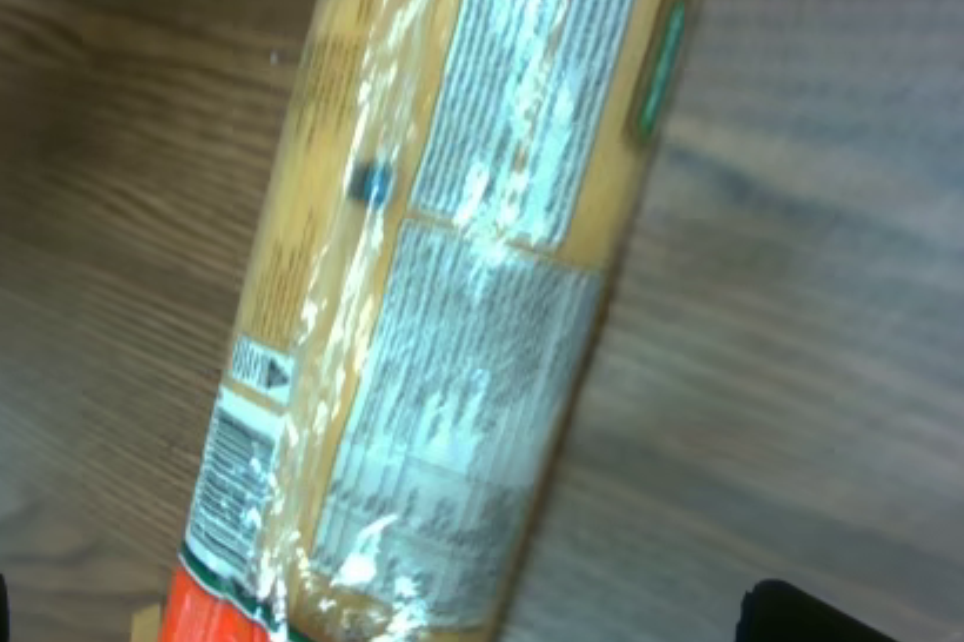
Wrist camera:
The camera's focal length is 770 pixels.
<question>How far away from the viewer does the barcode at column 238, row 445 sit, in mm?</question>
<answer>Depth: 188 millimeters.</answer>
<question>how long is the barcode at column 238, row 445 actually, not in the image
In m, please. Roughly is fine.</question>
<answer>Looks like 0.04 meters.</answer>
